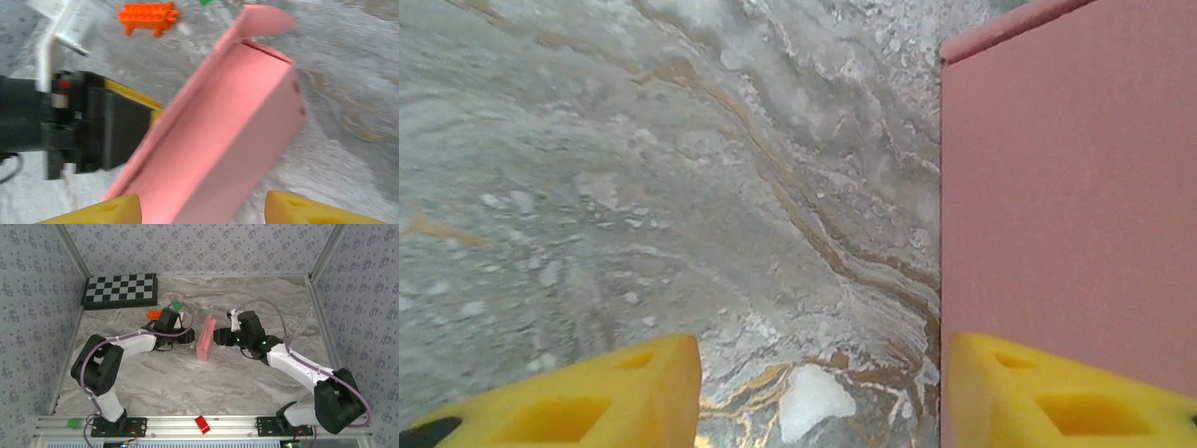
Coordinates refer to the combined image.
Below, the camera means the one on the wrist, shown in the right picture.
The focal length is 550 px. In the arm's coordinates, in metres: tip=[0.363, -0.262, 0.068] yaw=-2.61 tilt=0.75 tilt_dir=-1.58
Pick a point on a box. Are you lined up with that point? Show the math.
Box: pixel (1102, 174)
Where the gripper would land, going straight down: (739, 331)
Error right in the image ≈ 0.058 m
Error up in the image ≈ 0.035 m
Image right, in the arm's axes = (cos(yaw), sin(yaw)) = (cos(-2.61), sin(-2.61)) = (-0.862, -0.507)
Image up, in the arm's axes = (-sin(yaw), cos(yaw)) = (0.507, -0.862)
Move = error right × image right + error up × image up = 0.058 × (-0.862, -0.507) + 0.035 × (0.507, -0.862) = (-0.032, -0.060) m
New position = tip + move = (0.363, -0.262) + (-0.032, -0.060) = (0.331, -0.322) m
Distance to move = √((-0.032)² + (-0.060)²) = 0.068 m
Lined up (within 0.02 m)? 0.068 ≥ 0.02, so no
